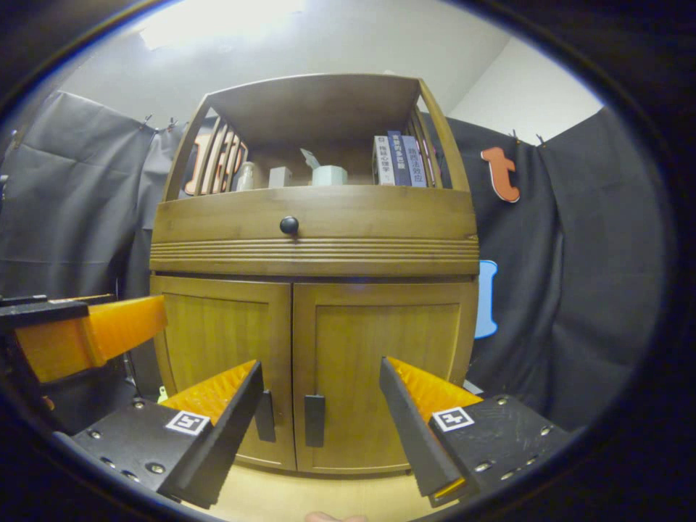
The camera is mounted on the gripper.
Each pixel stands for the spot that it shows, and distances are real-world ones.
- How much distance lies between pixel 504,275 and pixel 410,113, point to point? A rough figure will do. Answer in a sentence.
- Taking depth into account, pixel 504,275 and pixel 410,113 are 70 cm apart.
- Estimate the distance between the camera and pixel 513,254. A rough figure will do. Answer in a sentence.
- From the viewpoint of this photo, pixel 513,254 is 74 cm away.
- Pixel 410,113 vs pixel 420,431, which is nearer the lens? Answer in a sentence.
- Of the two, pixel 410,113 and pixel 420,431, the one nearest the camera is pixel 420,431.
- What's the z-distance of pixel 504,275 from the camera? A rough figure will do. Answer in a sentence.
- The estimated depth of pixel 504,275 from the camera is 75 cm.
